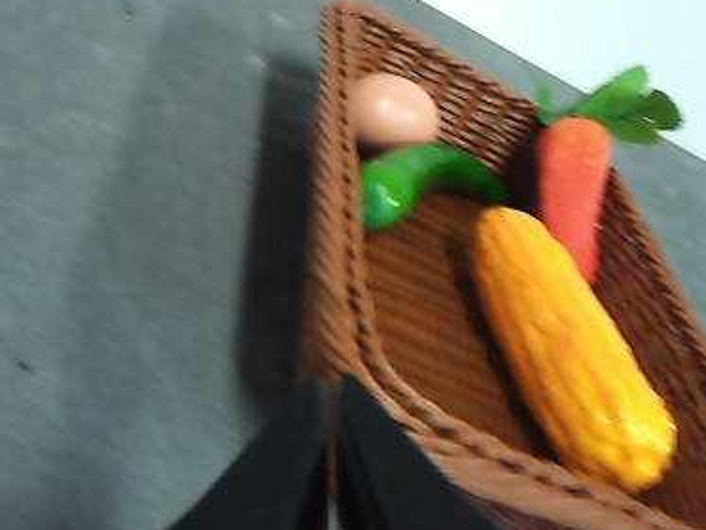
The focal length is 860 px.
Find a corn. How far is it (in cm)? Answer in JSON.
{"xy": [574, 351], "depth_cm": 33.2}
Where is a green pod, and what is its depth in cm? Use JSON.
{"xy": [417, 182], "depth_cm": 39.4}
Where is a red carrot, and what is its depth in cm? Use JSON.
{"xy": [574, 190], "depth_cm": 43.7}
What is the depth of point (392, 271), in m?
0.380
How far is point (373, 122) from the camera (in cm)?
42.7
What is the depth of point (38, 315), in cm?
26.8
